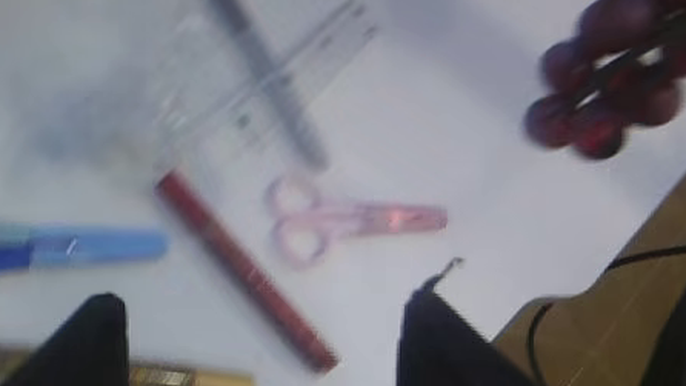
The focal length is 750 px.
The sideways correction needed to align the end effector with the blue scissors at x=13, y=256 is 4.4in to the left.
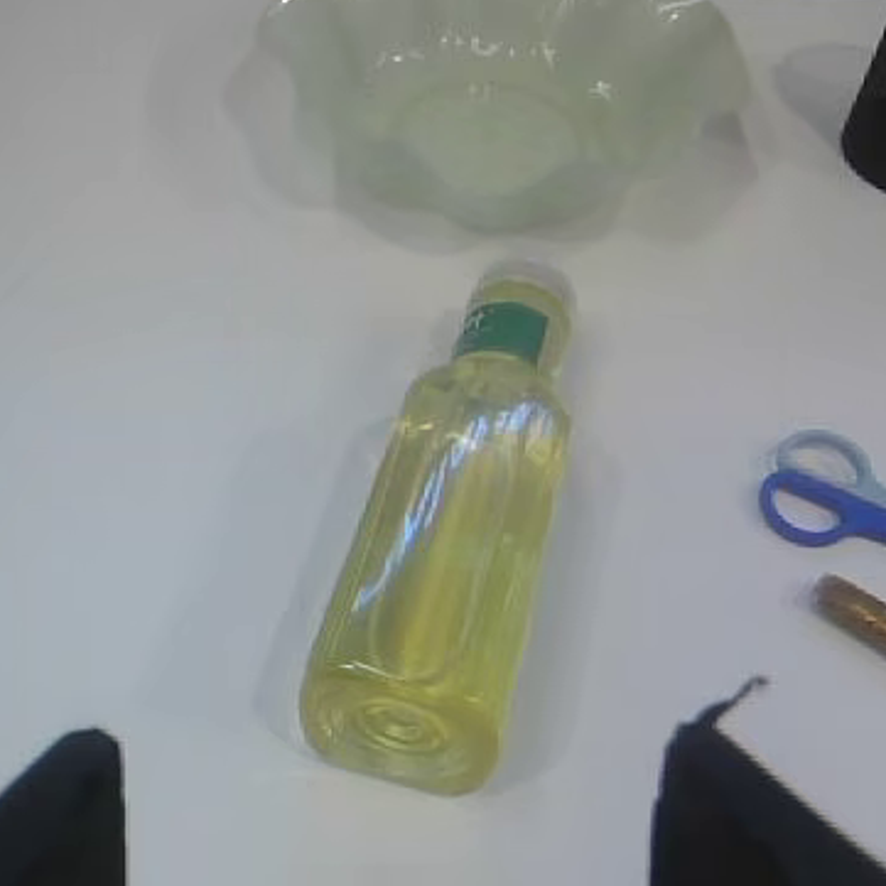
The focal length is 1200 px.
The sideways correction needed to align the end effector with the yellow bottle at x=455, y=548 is 0.9in to the right.
